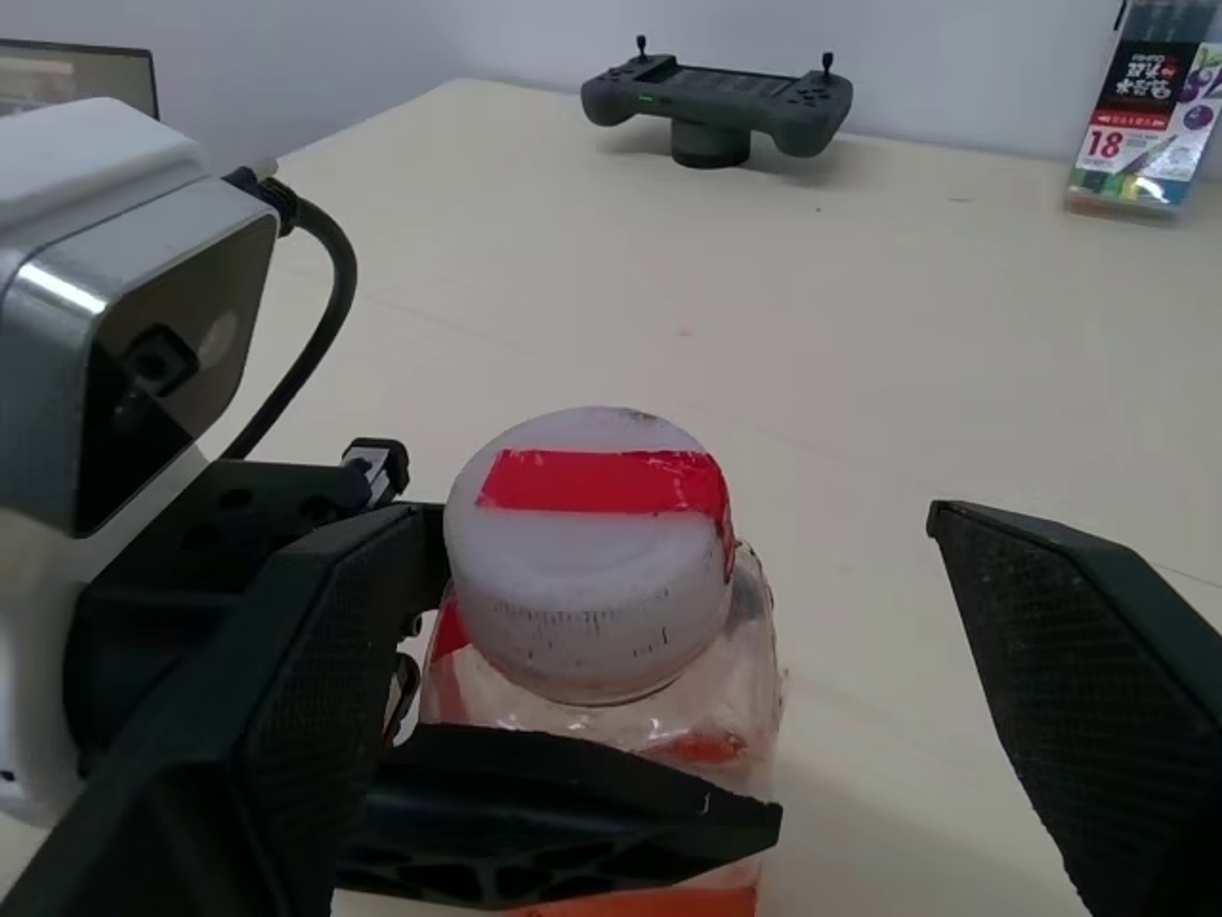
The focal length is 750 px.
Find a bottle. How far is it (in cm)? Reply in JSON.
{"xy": [608, 602], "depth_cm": 8.8}
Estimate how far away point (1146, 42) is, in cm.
47.2
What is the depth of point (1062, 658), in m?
0.074
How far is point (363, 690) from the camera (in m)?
0.077
